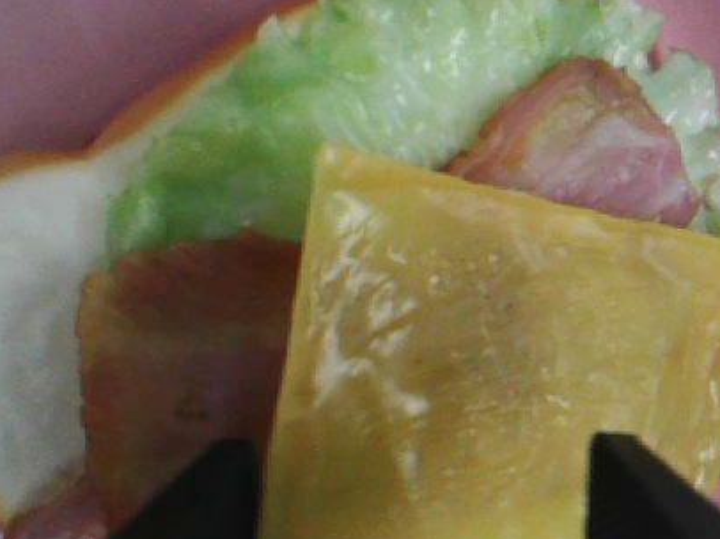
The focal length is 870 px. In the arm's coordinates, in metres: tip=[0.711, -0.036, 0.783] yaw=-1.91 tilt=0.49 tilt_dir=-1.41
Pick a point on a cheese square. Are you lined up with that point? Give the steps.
Cheese square: pixel (479, 327)
Spot straight below the gripper: (405, 489)
Error right in the image ≈ 0.012 m
Error up in the image ≈ 0.022 m
Image right, in the arm's axes = (cos(yaw), sin(yaw)) = (cos(-1.91), sin(-1.91)) = (-0.333, -0.943)
Image up, in the arm's axes = (-sin(yaw), cos(yaw)) = (0.943, -0.333)
Move = error right × image right + error up × image up = 0.012 × (-0.333, -0.943) + 0.022 × (0.943, -0.333) = (0.017, -0.019) m
Target = tip + move = (0.711, -0.036) + (0.017, -0.019) = (0.728, -0.055) m
Distance to move = √(0.017² + (-0.019)²) = 0.025 m
Lined up (within 0.02 m)? 0.025 ≥ 0.02, so no
